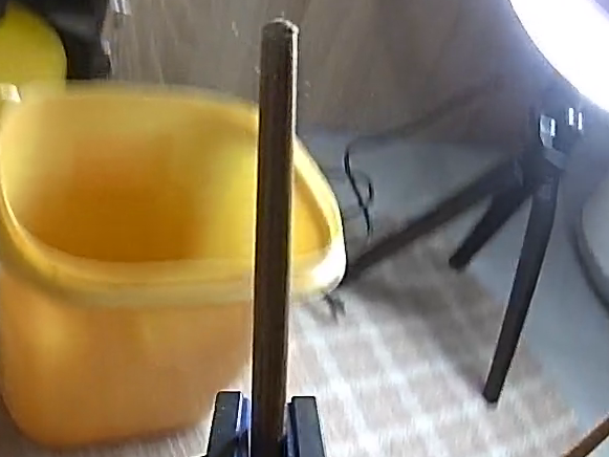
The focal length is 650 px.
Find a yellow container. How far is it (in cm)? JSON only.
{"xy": [115, 196], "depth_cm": 31.4}
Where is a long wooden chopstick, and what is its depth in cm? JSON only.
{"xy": [279, 44], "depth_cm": 8.4}
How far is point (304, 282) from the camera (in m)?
0.24
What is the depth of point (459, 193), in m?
0.41
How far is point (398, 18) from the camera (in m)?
0.57
